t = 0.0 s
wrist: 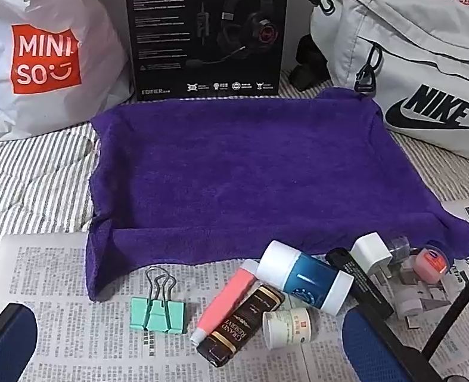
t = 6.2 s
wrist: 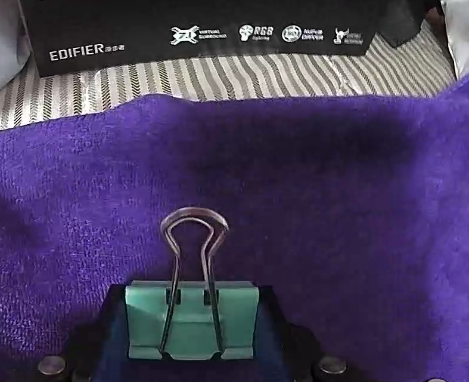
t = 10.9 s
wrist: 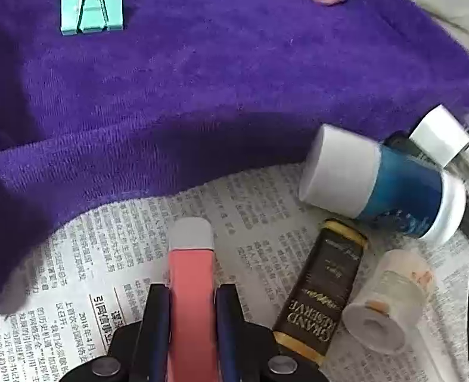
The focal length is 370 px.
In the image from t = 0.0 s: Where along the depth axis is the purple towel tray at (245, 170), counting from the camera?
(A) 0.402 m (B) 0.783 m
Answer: A
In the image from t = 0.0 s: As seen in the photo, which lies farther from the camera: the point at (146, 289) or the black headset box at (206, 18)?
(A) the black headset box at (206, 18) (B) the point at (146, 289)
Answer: A
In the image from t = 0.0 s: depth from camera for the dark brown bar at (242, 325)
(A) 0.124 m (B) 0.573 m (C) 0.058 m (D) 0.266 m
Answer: D
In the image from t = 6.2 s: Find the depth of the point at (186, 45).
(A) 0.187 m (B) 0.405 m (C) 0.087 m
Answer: A
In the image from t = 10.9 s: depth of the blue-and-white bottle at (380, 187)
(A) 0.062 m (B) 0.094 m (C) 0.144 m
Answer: C
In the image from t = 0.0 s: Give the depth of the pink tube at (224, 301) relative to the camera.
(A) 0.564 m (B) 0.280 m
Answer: B
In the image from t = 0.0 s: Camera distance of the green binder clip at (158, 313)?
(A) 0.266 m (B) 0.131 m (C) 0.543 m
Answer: A
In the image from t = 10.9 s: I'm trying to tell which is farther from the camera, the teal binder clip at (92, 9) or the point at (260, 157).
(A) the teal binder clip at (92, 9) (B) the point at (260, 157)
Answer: A
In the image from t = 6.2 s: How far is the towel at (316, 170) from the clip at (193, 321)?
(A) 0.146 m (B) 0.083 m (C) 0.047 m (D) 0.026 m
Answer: B
